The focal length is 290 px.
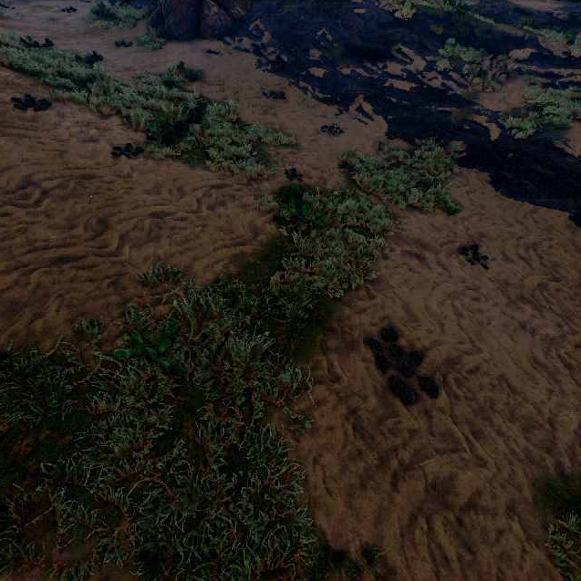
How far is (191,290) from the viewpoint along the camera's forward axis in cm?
297

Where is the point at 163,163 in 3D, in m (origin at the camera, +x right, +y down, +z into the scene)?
(-2.29, -2.30, 5.27)

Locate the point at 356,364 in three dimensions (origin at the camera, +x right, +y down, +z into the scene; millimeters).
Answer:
(673, 755, 2995)

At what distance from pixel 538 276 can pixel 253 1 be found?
16068 millimetres

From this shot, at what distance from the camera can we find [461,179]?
24.5 feet

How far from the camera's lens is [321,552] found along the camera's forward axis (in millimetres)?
1829

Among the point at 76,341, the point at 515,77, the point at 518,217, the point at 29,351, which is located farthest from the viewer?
the point at 515,77

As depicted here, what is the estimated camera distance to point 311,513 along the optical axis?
6.59ft

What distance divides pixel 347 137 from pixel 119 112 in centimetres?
579

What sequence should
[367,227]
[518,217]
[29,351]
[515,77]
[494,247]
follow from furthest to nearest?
[515,77] > [518,217] > [494,247] > [367,227] > [29,351]

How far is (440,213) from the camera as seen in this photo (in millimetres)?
6161

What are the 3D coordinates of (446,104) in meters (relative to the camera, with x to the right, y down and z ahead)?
(4.79, -5.72, 8.96)

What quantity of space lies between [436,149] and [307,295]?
7066mm

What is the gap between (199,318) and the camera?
9.42 ft

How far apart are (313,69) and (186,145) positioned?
7.38m

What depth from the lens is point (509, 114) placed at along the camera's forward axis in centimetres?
822

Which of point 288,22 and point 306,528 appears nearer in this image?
point 306,528

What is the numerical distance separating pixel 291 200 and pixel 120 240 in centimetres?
248

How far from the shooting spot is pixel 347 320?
3418mm

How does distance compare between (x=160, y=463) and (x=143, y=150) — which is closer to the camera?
(x=160, y=463)

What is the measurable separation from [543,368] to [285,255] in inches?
138

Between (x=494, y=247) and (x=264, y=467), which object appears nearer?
(x=264, y=467)

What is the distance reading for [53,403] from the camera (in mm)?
2146
